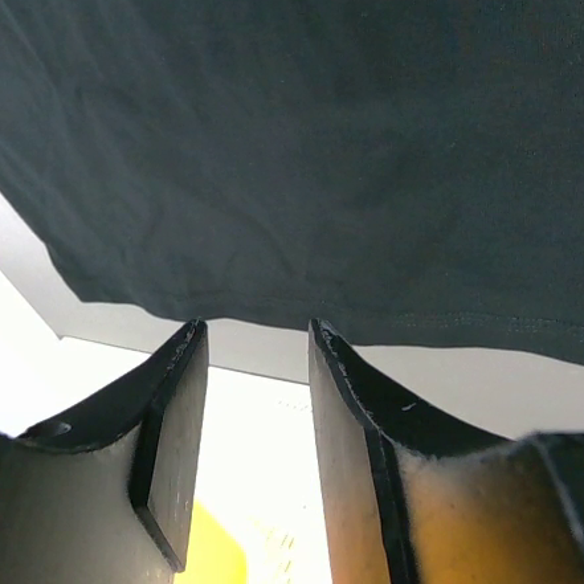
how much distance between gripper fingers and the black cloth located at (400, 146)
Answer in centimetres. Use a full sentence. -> Measured at the fingertips, my distance to the black cloth located at (400, 146) is 8.8 centimetres.
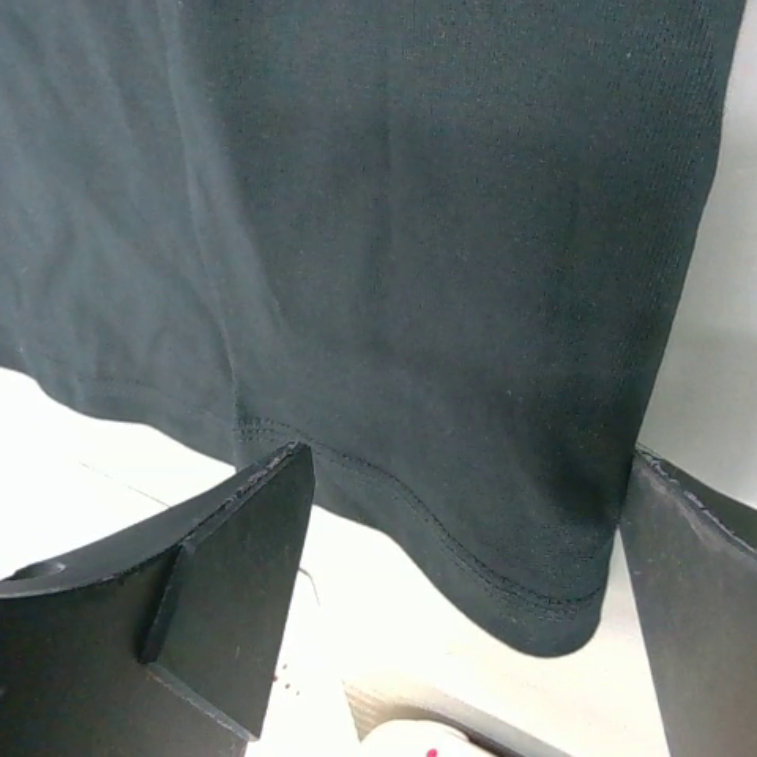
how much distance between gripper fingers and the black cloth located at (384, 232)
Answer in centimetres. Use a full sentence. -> Measured at the fingertips, my distance to the black cloth located at (384, 232) is 5.8 centimetres.
